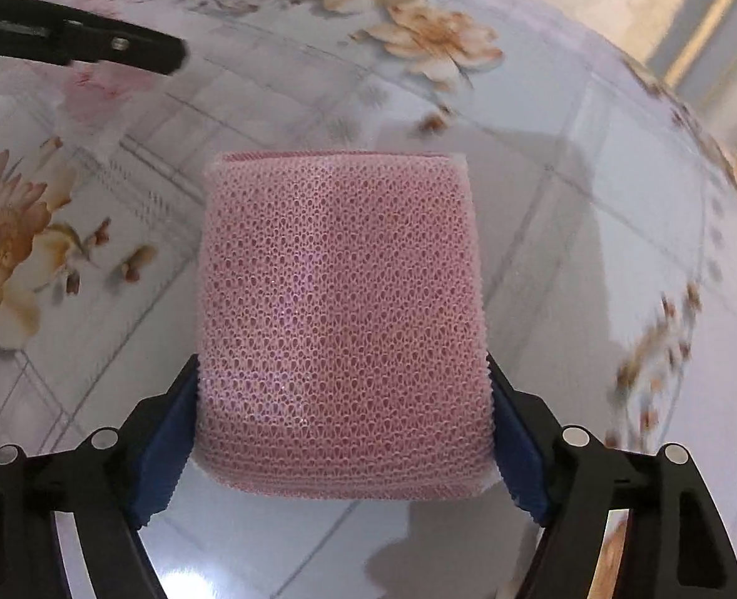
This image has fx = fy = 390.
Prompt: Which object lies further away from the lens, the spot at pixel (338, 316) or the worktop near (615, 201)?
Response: worktop near (615, 201)

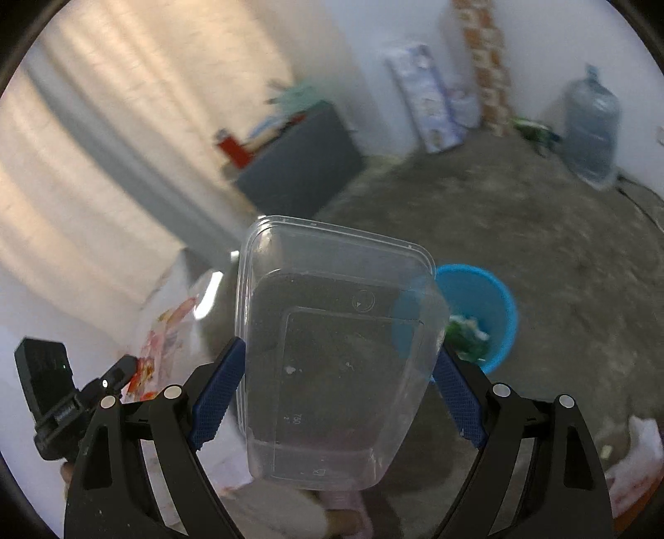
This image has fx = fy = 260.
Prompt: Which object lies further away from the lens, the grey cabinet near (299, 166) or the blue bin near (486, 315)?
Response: grey cabinet

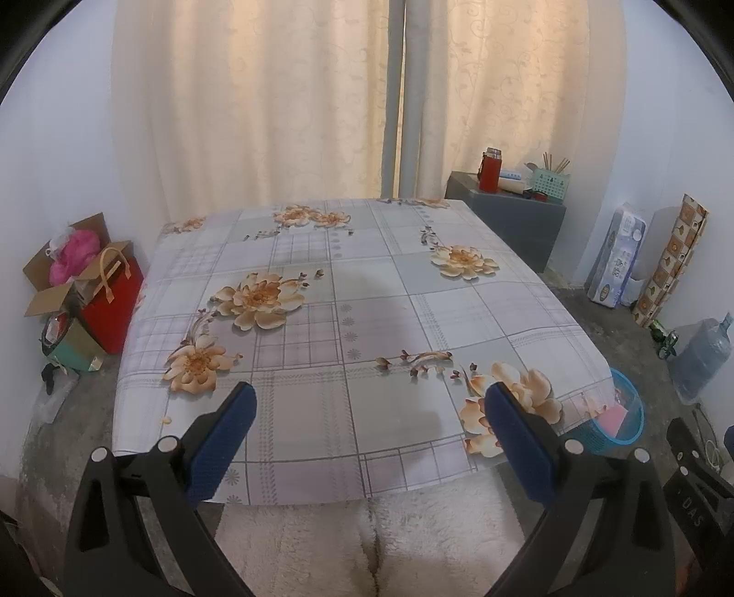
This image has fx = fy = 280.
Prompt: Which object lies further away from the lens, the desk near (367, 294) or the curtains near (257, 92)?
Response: curtains

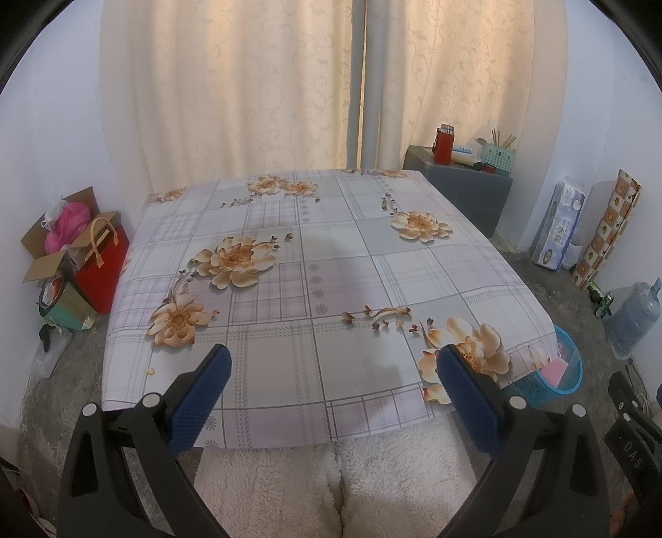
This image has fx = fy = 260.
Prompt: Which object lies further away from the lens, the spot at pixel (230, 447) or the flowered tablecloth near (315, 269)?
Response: flowered tablecloth near (315, 269)

